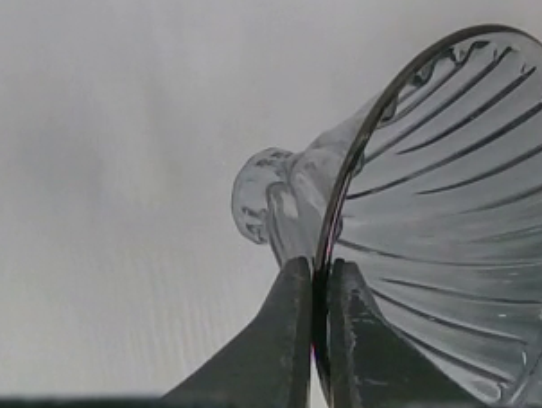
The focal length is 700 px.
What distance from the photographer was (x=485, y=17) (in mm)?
327

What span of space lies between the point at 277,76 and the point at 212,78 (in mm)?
29

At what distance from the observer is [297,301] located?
117mm

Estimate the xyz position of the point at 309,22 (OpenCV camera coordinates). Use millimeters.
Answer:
(17, -83, 313)

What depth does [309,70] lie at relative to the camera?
31.3 centimetres

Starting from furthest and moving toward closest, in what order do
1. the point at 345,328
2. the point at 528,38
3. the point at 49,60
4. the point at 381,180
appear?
1. the point at 528,38
2. the point at 49,60
3. the point at 381,180
4. the point at 345,328

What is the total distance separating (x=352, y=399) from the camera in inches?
3.00

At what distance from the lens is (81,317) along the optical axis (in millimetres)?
298

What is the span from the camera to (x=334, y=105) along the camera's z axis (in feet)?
1.03

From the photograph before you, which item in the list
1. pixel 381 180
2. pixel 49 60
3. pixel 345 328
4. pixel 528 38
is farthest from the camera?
pixel 528 38

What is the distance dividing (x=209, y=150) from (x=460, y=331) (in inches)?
6.00

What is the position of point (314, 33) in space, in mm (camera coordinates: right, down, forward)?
(20, -78, 313)

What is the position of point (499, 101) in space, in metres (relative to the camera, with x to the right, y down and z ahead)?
(0.060, -0.028, 0.179)

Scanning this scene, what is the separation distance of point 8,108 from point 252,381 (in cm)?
24.1

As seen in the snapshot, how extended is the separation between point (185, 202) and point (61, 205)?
5.1 centimetres

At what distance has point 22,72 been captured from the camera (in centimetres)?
29.3

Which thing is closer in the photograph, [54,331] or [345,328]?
[345,328]

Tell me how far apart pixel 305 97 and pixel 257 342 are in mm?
226

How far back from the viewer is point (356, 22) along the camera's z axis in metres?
0.32

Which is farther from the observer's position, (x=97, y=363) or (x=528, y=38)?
(x=528, y=38)

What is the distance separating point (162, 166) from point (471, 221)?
153 mm

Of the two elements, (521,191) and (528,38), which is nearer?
(521,191)

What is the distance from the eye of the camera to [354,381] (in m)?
0.08
